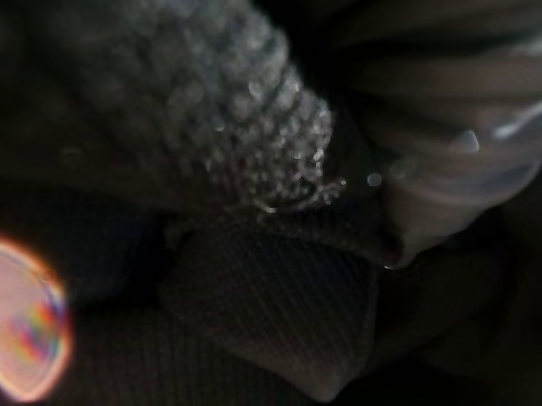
How far away from the viewer does point (x=96, y=95) sit? approximately 10.5 centimeters
What's the distance from my viewpoint to point (x=140, y=145)? approximately 11.0 centimeters
Is the camera more than 3.8 centimeters away from point (x=483, y=73)? yes
